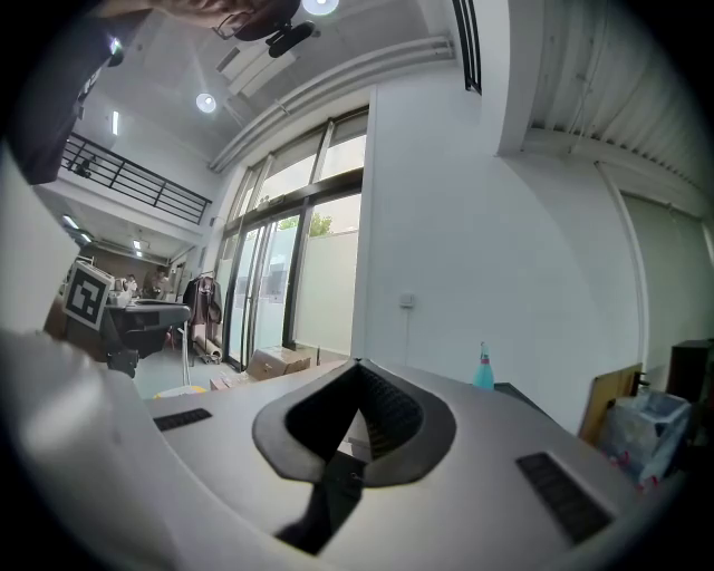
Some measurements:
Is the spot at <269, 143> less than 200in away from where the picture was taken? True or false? True.
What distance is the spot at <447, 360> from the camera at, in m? About 0.913m.
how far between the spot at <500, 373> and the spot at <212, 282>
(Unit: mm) About 3768mm.
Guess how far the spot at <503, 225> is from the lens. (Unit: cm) About 91.0cm.
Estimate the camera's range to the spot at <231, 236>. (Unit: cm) About 310.0cm.
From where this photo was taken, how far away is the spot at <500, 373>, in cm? About 76.5cm.
